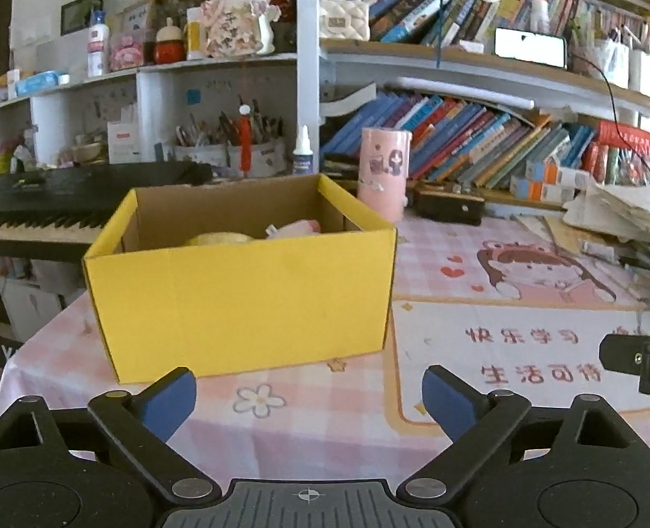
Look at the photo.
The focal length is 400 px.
In this picture, how far from the camera is point [271, 437]?
=> Approximately 262 millimetres
Figure out whether the yellow box at [245, 303] or point [512, 433] is nearer the camera.
=> Point [512, 433]
Point [618, 380] or point [4, 48], which one's closer?
=> Point [618, 380]
What depth would a depth sensor at the camera report for point [171, 49]?
=> Approximately 747 millimetres
Roughly how far is point [81, 326] from the yellow box at [245, 303] in the actual scene?
=> Approximately 213 millimetres
